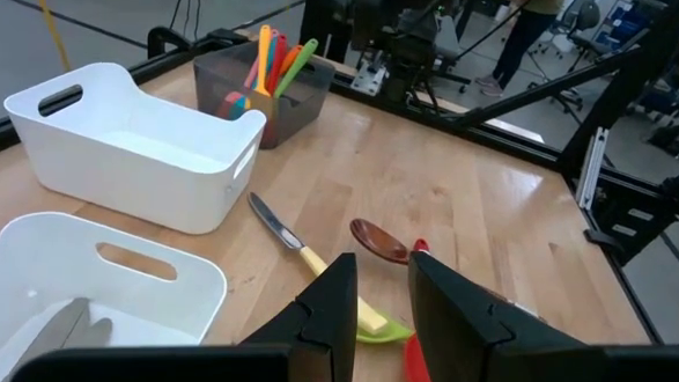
1. Camera-to-point at (223, 266) range? A rough figure will do.
about 34 centimetres
2. the point at (443, 181) further than 36 centimetres from cam
True or false?
true
3. I'd like the distance from the camera to the point at (480, 81). A rough figure will do.
about 354 centimetres
4. Camera-wise, the point at (620, 8) or the point at (322, 189), which is closer?
the point at (322, 189)
